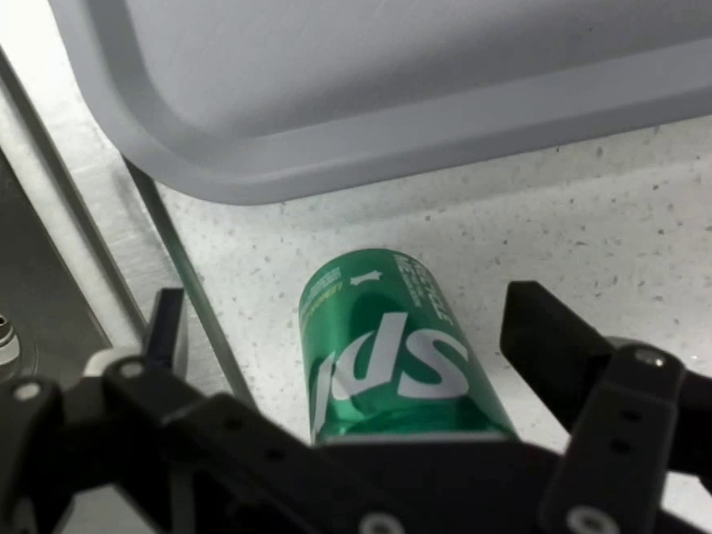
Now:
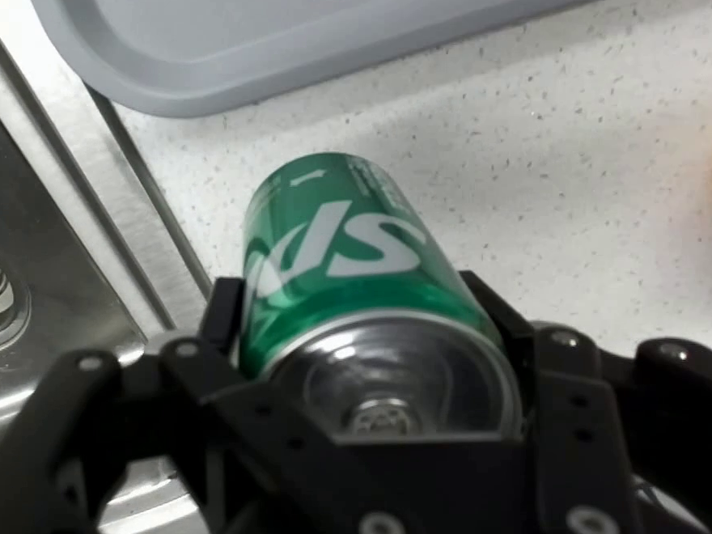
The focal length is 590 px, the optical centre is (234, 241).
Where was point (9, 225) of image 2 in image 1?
[22, 276]
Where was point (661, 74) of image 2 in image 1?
out of view
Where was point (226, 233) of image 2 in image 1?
[270, 330]
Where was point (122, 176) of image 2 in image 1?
[154, 260]
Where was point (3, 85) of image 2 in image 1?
[27, 147]
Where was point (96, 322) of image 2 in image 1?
hidden
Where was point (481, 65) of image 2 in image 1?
[598, 168]
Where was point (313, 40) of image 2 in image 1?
[400, 126]
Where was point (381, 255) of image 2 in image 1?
moved
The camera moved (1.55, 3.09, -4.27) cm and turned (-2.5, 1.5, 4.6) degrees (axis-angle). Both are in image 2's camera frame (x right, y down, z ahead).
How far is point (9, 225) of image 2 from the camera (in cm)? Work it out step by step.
Same point in image 1: (22, 276)
Lens distortion: small
Without the rotation = (22, 276) rotated by (2.5, -1.5, -4.6) degrees = (7, 268)
Shift in y = 268 - 225 = 43 px
Pixels from centre = 268 - 241 = 27 px
Depth = (focal length · move down - pixels from centre · move ahead) / shift = (590 · 3.09 - 27 · (-4.27)) / 43 = (1823.1 - (-115.29)) / 43 = 1938.39 / 43 = 45.1 cm
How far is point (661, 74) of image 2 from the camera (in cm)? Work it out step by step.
Same point in image 1: out of view, so can't triangulate
Estimated depth ≈ 26.4 cm
